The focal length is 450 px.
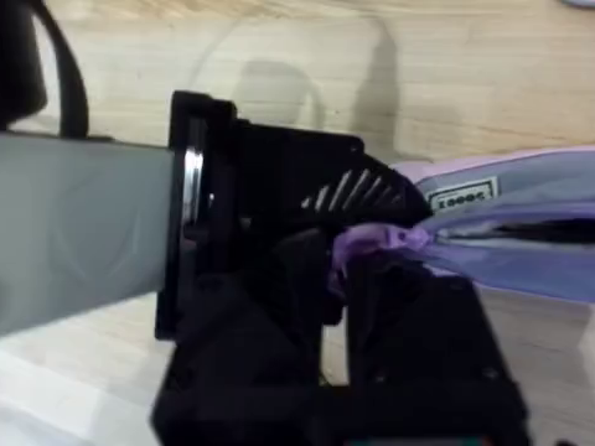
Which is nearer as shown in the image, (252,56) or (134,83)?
(252,56)

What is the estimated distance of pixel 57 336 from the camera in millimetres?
422

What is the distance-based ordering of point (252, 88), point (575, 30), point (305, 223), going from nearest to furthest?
point (305, 223) → point (575, 30) → point (252, 88)

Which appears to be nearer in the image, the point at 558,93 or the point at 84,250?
the point at 84,250

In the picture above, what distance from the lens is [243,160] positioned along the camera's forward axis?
17.7 cm

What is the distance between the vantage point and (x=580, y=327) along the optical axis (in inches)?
9.69

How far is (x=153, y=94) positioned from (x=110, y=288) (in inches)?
10.84

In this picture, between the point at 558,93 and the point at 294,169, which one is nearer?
the point at 294,169

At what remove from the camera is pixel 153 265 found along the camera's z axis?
0.167 metres

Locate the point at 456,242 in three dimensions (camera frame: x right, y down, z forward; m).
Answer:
(0.078, 0.009, 0.219)

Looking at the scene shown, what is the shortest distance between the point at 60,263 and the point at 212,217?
5.4 cm

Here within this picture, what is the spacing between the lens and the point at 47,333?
0.428m

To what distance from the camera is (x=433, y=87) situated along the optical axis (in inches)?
11.25

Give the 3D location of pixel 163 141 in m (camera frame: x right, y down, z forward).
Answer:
(-0.110, -0.067, 0.379)

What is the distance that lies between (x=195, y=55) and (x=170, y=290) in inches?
10.02

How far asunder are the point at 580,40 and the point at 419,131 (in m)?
0.104

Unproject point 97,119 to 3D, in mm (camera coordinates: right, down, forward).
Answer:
(-176, -92, 412)

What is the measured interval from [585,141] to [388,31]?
0.142 metres

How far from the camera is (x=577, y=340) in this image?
247 millimetres

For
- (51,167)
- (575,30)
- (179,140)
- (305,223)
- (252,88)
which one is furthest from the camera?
(252,88)

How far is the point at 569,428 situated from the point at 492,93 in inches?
7.89

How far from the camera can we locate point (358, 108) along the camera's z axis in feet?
1.009

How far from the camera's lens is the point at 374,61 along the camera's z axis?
11.95 inches
